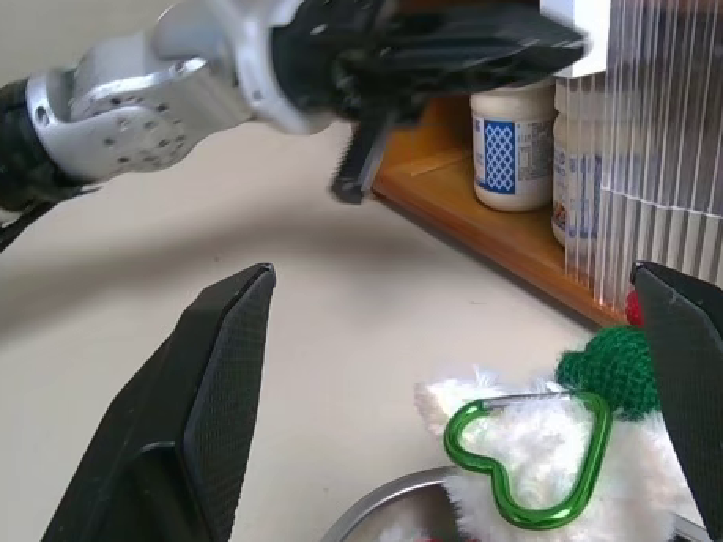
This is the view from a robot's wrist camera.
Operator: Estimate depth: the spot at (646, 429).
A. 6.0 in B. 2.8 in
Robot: A
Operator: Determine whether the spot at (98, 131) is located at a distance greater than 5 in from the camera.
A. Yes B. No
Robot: A
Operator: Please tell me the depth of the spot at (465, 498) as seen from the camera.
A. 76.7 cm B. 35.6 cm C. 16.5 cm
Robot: C
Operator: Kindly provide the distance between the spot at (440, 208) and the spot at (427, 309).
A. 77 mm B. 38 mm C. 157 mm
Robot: A
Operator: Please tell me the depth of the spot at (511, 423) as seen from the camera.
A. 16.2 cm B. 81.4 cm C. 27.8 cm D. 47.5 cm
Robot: A
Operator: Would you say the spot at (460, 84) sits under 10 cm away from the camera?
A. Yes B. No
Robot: B
